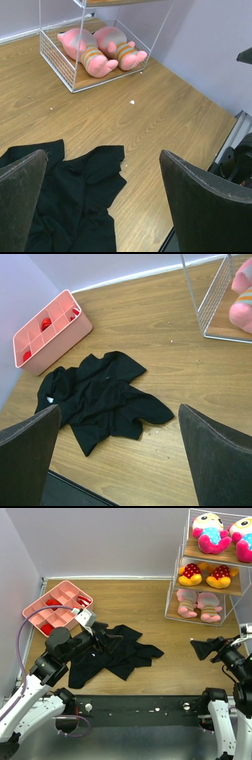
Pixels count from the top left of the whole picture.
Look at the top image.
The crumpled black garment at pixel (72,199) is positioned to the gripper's left.
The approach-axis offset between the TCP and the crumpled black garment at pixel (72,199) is 0.062 metres.
